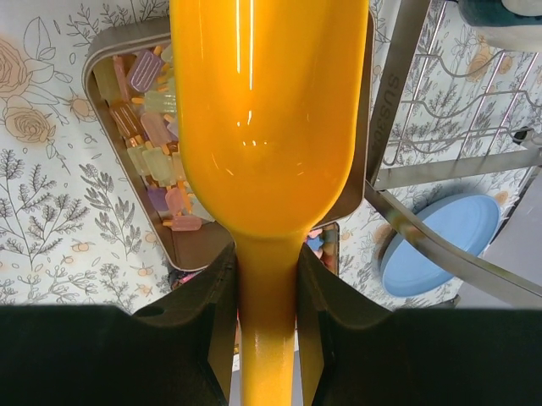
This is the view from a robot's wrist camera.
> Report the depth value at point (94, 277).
33.0 centimeters.
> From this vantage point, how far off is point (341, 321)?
6.4 centimeters.
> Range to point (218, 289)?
9.0 centimeters.
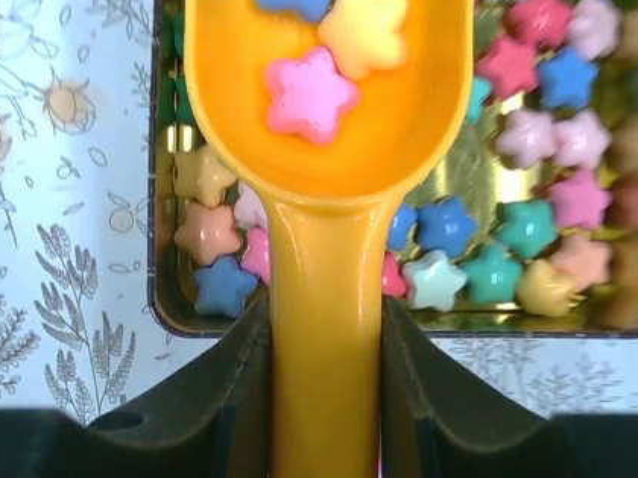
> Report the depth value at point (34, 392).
23.3 centimeters.
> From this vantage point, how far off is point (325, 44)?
13.1 centimeters.
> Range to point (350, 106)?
12.8 centimeters.
